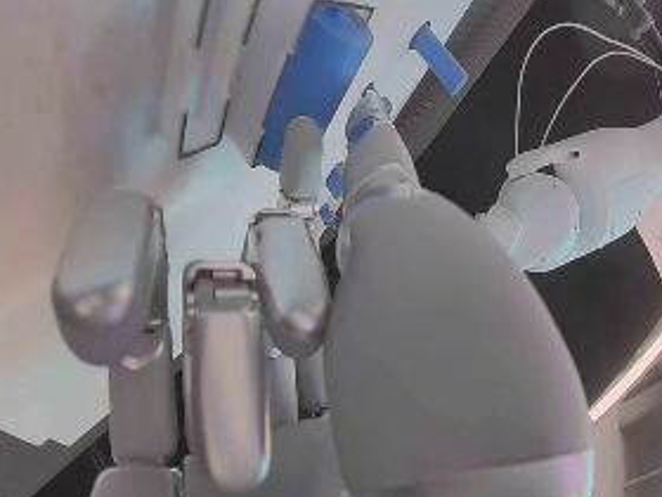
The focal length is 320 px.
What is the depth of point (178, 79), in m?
0.084
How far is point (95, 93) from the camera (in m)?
0.070
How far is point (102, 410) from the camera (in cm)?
22.9
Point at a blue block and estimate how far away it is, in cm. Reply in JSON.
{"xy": [313, 74], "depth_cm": 10.9}
